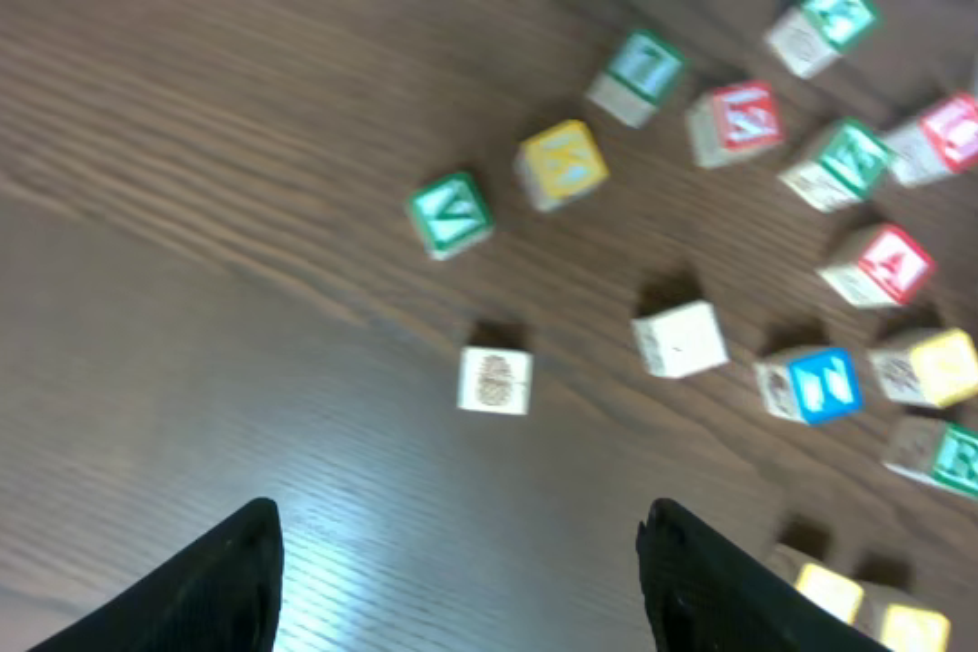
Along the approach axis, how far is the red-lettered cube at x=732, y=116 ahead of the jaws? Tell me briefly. Roughly 23.1 centimetres.
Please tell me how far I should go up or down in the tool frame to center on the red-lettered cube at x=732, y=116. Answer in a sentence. Moving 3.9 centimetres up aligns it.
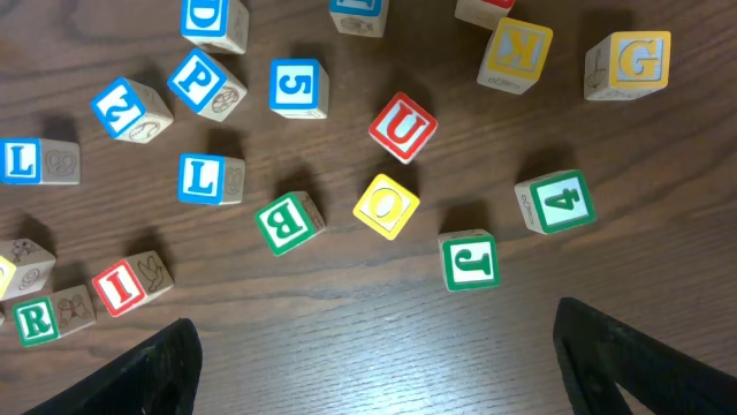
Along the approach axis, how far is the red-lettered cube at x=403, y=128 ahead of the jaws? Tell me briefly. Roughly 14.5 centimetres.
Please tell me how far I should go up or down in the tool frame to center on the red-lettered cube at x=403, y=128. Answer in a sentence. Moving 2.2 centimetres up aligns it.
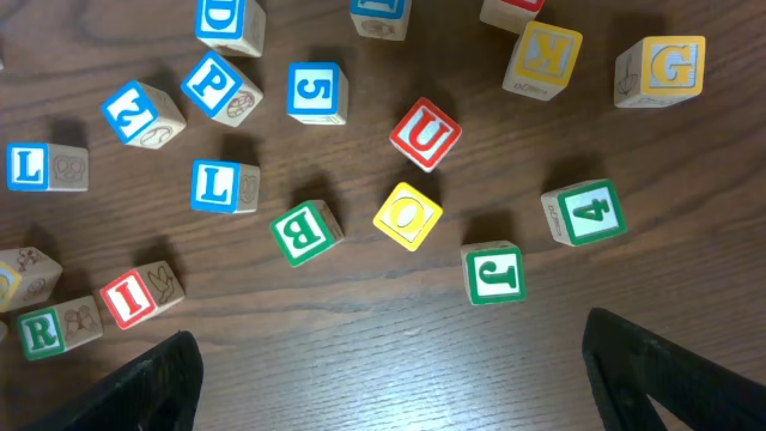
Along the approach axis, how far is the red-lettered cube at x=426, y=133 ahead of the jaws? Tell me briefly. Roughly 14.5 centimetres.
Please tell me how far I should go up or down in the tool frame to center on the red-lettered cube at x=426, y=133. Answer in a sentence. Moving 2.2 centimetres up aligns it.
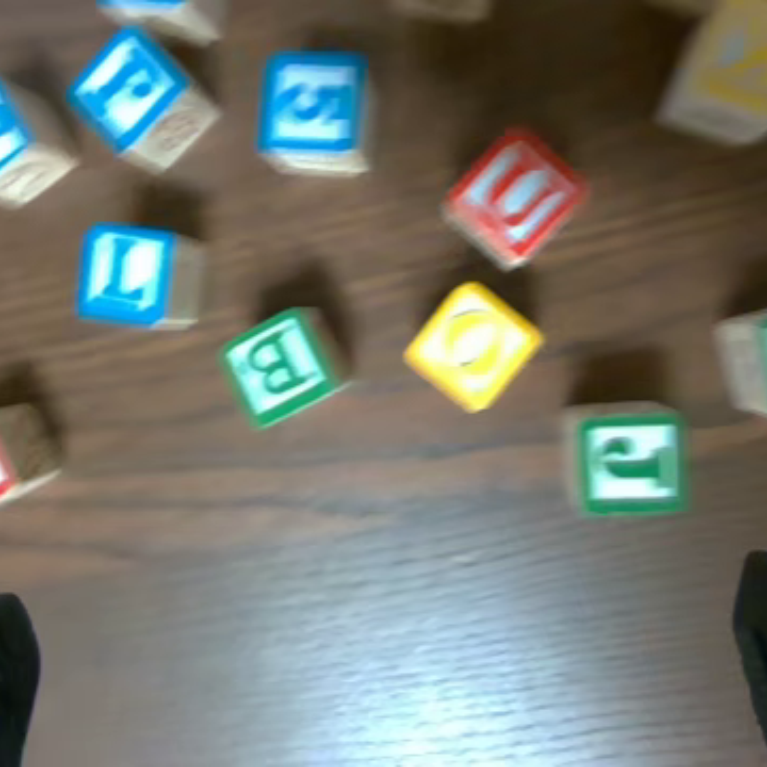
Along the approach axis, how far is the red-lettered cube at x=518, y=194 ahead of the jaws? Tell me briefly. Roughly 14.1 centimetres.
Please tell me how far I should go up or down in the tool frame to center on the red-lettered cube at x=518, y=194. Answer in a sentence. Moving 3.6 centimetres up aligns it.
